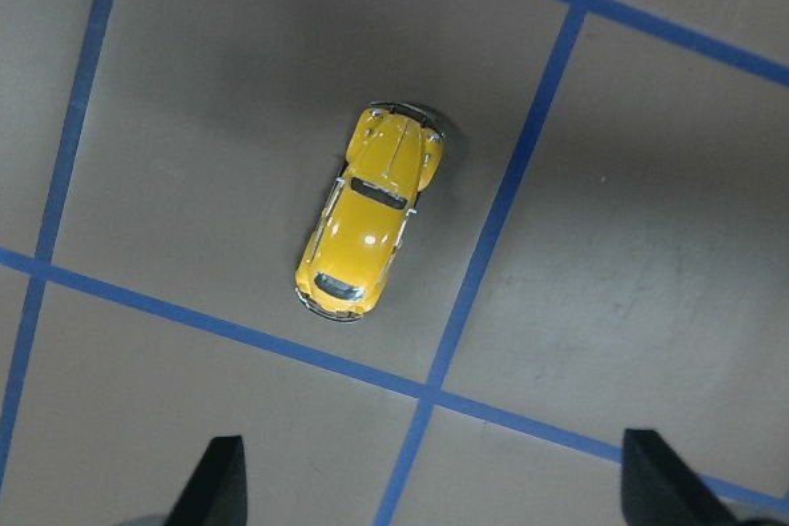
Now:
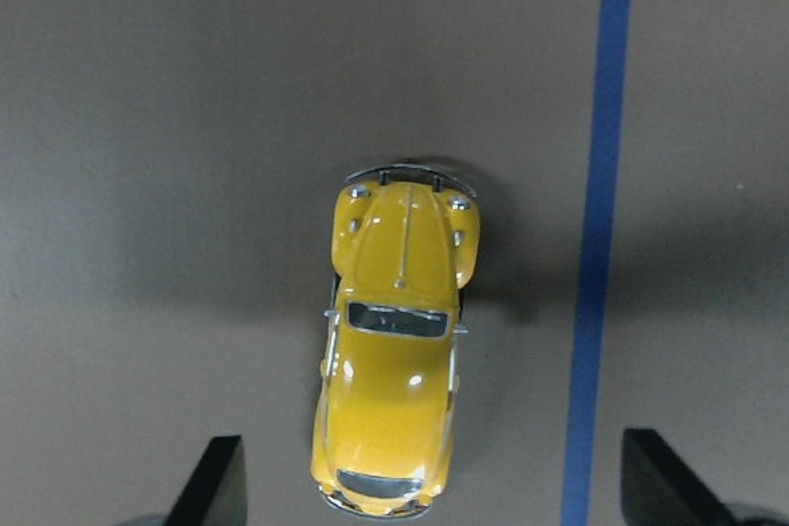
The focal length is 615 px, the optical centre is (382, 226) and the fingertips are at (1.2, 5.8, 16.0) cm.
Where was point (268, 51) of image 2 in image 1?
[344, 5]
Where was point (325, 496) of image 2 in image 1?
[298, 294]
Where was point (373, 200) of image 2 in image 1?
[383, 121]
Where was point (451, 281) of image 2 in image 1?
[415, 182]
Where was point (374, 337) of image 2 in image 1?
[362, 199]
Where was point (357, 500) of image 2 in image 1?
[319, 297]
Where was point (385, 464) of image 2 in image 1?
[346, 275]
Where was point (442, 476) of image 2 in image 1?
[374, 298]
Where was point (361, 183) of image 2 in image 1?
[378, 108]
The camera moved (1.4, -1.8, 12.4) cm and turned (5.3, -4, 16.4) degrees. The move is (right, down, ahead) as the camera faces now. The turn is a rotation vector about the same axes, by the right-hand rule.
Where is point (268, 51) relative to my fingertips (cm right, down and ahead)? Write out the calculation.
Match in image 1: (344, 5)
Lens distortion: small
With the camera's turn undone = (344, 5) rotated by (-5.3, 4, -16.4) degrees = (336, 80)
Shift in x = 336 - 268 = 68 px
Pixels from centre = 336 - 382 = -46 px
Depth = (focal length * move right - pixels from centre * move ahead) / shift = (615 * 1.4 - (-46) * 12.4) / 68 = (861 - (-570.4)) / 68 = 1431.4 / 68 = 21.1 cm
Right of the camera = (x - centre x) * depth / focal length = (268 - 382) * 21.1 / 615 = -3.9 cm
Down from the camera = (y - centre y) * depth / focal length = (51 - 226) * 21.1 / 615 = -6.0 cm
Offset = (right, down, depth) - fingertips = (-3.9, -6.0, 21.1) - (1.2, 5.8, 16.0) = (-5.1, -11.8, 5.1) cm
Would closing now pinch that exact spot? no
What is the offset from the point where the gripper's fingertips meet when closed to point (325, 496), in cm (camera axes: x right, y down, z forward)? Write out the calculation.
Match in image 1: (298, 294)
Lens distortion: small
With the camera's turn undone = (298, 294) rotated by (-5.3, 4, -16.4) degrees = (371, 366)
Shift in y = 366 - 496 = -130 px
Pixels from centre = 366 - 226 = 140 px
Depth = (focal length * move down - pixels from centre * move ahead) / shift = (615 * (-1.8) - 140 * 12.4) / (-130) = (-1107 - 1736) / (-130) = -2843 / (-130) = 21.9 cm
Right of the camera = (x - centre x) * depth / focal length = (325 - 382) * 21.9 / 615 = -2.0 cm
Down from the camera = (y - centre y) * depth / focal length = (496 - 226) * 21.9 / 615 = 9.6 cm
Offset = (right, down, depth) - fingertips = (-2.0, 9.6, 21.9) - (1.2, 5.8, 16.0) = (-3.2, 3.8, 5.9) cm
Would closing now pinch that exact spot? no
